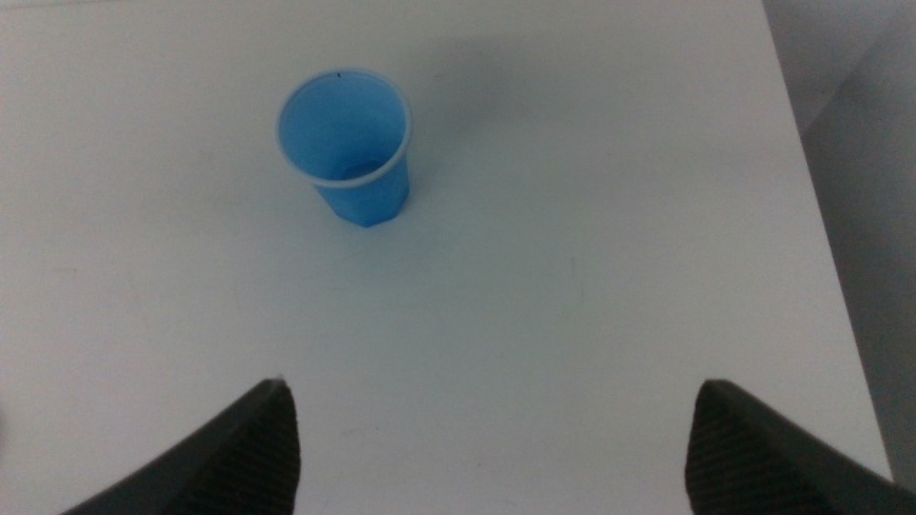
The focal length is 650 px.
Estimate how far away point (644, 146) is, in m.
0.42
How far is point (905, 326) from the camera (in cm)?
53.1
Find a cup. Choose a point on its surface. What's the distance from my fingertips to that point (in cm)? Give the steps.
Where the fingertips would meet: at (488, 435), depth ~ 11.9 cm
Cup: at (347, 143), depth ~ 40.3 cm
Ahead = object depth - fingertip depth = 40.3 - 11.9 = 28.4 cm
Right of the fingertips ~ -7.0 cm
Down from the fingertips ~ -10.5 cm
Distance = sqrt(ahead**2 + right**2 + down**2) = sqrt(28.4**2 + (-7.0)**2 + (-10.5)**2) = 31.1 cm
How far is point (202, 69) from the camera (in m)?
0.46
